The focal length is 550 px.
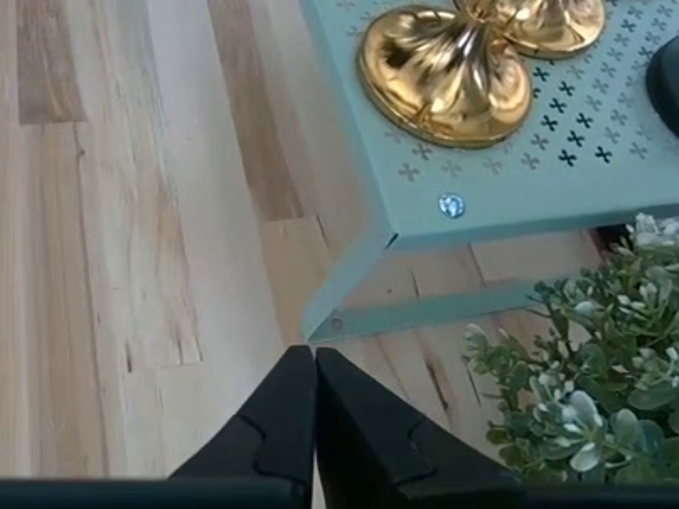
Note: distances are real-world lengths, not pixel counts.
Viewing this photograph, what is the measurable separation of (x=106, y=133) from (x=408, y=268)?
7.96 inches

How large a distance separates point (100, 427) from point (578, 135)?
0.24m

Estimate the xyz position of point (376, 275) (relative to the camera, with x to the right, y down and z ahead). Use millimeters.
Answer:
(21, 13, 328)

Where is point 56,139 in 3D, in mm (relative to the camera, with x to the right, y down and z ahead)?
(-171, -70, 311)

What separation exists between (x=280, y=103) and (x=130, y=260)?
15.1 cm

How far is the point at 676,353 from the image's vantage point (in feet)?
0.54

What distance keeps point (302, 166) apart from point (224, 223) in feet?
0.22

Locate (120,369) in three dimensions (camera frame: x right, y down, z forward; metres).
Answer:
(-0.111, 0.059, 0.263)

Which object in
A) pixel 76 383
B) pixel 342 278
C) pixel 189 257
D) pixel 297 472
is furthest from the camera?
pixel 189 257

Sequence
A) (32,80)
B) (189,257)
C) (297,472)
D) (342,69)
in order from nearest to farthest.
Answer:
1. (297,472)
2. (342,69)
3. (189,257)
4. (32,80)

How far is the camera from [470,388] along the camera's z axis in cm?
31.3

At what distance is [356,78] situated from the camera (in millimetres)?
203

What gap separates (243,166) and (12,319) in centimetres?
16.0

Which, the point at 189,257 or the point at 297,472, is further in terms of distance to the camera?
the point at 189,257

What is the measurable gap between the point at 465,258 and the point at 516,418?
180 millimetres

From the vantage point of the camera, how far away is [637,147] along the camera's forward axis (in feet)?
0.74

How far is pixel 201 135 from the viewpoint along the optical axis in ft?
1.12

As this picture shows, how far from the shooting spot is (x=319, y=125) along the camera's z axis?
1.211 feet

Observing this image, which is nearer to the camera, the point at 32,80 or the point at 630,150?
the point at 630,150

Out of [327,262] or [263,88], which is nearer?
[327,262]

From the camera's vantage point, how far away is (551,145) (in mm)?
213

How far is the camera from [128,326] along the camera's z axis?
10.79 inches

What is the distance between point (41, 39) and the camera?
341 millimetres
